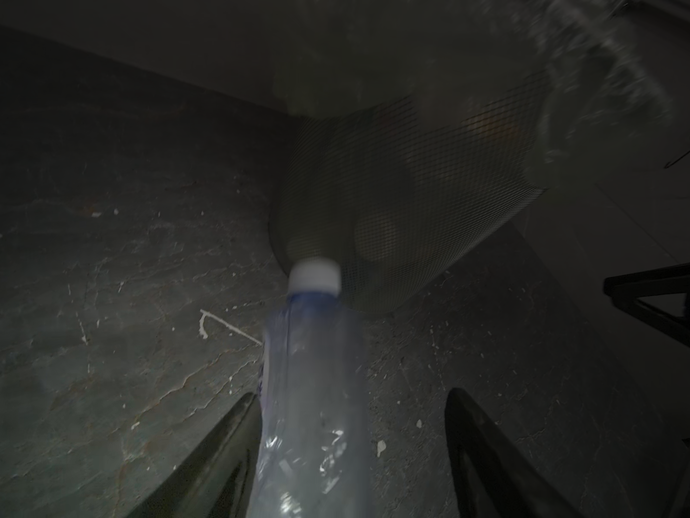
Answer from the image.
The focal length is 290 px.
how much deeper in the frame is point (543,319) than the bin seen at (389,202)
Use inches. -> 12.0
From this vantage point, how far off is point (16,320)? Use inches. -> 8.1
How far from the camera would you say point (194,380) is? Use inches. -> 9.1
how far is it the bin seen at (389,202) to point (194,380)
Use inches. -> 7.8
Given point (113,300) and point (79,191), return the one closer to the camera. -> point (113,300)
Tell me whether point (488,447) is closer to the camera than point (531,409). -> yep
